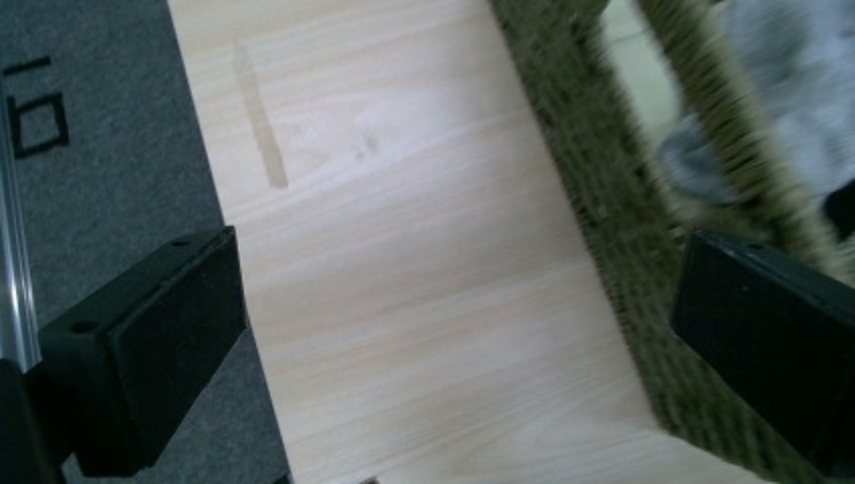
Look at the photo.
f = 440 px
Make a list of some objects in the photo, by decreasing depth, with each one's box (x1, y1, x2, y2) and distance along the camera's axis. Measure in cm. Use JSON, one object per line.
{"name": "gray cloth", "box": [0, 0, 286, 482], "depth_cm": 88.2}
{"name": "gray cloth", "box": [661, 0, 855, 204], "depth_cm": 18.3}
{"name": "green woven basket", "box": [492, 0, 855, 482], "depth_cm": 17.9}

